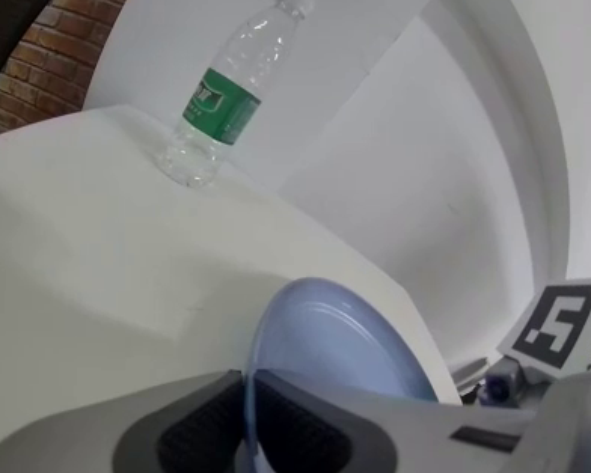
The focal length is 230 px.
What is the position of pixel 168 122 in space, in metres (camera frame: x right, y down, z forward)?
(-0.203, -0.201, 0.326)

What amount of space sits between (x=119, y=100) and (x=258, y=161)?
0.268m

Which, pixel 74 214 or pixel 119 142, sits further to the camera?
pixel 119 142

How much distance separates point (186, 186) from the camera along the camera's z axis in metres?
0.224

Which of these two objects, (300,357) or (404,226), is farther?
(404,226)

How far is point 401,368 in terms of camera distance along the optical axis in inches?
9.03

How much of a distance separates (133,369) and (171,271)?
0.073 metres

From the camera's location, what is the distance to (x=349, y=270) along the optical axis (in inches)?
15.77

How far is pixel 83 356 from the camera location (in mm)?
63

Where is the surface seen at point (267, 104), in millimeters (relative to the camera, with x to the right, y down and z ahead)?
(-36, -216, 349)

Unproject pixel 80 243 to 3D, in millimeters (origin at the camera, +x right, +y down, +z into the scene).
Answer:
(-128, 1, 98)

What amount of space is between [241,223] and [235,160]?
0.601 ft

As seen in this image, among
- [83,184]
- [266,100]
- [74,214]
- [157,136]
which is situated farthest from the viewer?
[266,100]

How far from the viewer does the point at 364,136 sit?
572mm

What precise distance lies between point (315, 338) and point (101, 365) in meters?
0.159

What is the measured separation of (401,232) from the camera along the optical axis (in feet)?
2.487

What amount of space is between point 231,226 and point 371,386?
8.45 inches

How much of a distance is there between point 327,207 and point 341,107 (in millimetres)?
308

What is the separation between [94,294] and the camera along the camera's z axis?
0.282 ft

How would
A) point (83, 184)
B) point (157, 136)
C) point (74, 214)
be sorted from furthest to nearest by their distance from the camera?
point (157, 136)
point (83, 184)
point (74, 214)

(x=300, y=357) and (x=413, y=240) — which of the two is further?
(x=413, y=240)

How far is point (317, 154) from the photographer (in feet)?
1.873

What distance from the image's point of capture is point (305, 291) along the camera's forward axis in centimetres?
19.2
